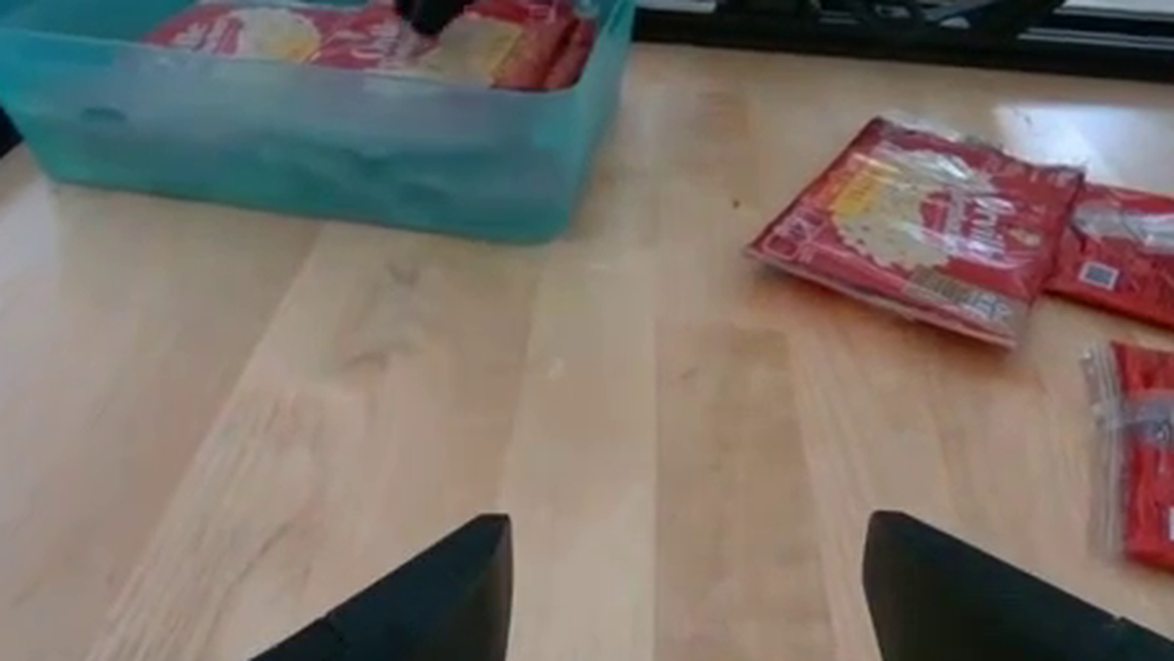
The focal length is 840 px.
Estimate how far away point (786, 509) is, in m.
0.251
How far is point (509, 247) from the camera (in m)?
0.344
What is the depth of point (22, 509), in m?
0.235
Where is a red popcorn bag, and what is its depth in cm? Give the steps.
Location: (923, 226)
Edges: (810, 185), (1050, 261)
Size in pixels = √((1050 − 810)² + (261 − 185)²) = 252 px
Actual size ≈ 10.2 cm
Depth = focal length × actual size / size in pixels = 840 × 10.2 / 252 = 34.0 cm
